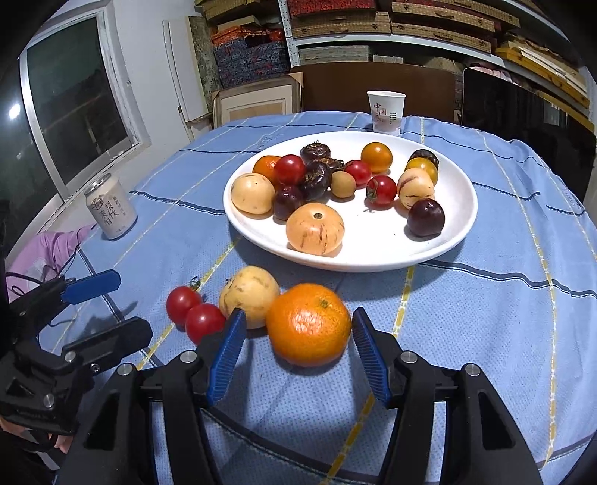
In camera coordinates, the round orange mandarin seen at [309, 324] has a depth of 4.3 in.
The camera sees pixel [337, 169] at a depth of 9.1 in.
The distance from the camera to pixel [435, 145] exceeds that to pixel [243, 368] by 7.6 in.
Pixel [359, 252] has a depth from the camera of 6.9 in.
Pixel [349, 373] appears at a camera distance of 4.8 in.
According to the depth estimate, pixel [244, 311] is 5.0 in from the camera.
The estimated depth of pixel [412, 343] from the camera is 5.0 in.
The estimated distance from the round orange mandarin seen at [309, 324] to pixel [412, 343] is 2.9 in.
